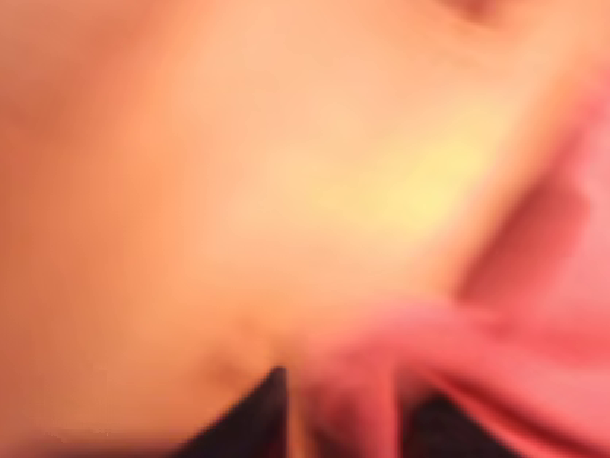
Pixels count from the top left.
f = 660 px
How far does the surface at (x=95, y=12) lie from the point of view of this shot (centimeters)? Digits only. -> 25.1
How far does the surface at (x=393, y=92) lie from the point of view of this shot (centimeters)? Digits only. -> 22.3
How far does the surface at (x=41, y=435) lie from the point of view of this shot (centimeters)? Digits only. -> 21.5
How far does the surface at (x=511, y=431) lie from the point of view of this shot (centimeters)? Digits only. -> 19.3
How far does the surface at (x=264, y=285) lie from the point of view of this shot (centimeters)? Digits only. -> 21.5
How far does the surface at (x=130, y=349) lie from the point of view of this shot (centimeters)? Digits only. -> 21.7
